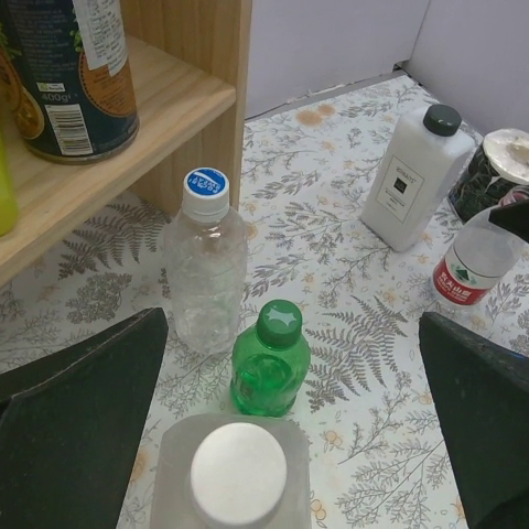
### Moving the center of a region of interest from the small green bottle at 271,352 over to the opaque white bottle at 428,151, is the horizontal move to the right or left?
Right

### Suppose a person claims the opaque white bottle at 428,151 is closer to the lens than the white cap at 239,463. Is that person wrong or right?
Wrong

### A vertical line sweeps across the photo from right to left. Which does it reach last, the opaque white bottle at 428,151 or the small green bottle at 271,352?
The small green bottle

